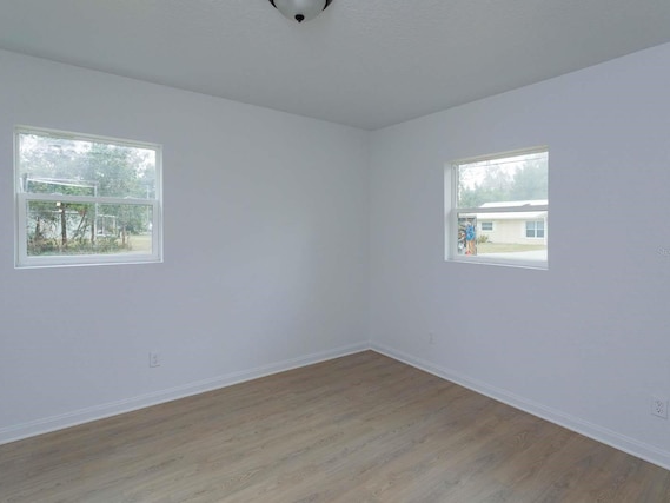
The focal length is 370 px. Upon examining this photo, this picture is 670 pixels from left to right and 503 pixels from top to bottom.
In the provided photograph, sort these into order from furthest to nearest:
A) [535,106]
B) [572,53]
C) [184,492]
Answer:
[535,106]
[572,53]
[184,492]

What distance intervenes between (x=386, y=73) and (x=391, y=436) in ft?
8.58

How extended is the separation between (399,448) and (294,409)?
0.91 m

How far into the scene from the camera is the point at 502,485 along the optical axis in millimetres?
2150

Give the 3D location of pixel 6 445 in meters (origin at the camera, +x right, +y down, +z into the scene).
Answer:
(-2.18, 1.29, 2.40)

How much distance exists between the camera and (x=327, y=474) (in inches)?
87.6

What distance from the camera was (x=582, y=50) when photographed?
2384mm

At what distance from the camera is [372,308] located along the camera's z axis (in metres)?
4.52

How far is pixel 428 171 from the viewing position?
12.4 feet

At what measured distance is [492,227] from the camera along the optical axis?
3400mm

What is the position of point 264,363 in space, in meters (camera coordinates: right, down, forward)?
(-0.70, 1.11, 3.67)

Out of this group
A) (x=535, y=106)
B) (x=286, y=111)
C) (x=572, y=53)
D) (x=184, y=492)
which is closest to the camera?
(x=184, y=492)

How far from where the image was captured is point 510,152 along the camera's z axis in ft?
10.3

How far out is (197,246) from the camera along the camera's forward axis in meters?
3.22

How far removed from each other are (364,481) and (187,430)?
4.35 ft

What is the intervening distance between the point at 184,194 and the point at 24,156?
1080 mm

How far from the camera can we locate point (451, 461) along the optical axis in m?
2.37

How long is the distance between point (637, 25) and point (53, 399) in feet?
14.4

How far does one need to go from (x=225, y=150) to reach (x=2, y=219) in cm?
168

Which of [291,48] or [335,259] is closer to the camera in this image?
[291,48]

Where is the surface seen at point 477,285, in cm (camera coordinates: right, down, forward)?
(128, 31, 338)

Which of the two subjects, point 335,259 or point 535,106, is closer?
point 535,106

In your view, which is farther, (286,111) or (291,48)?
(286,111)
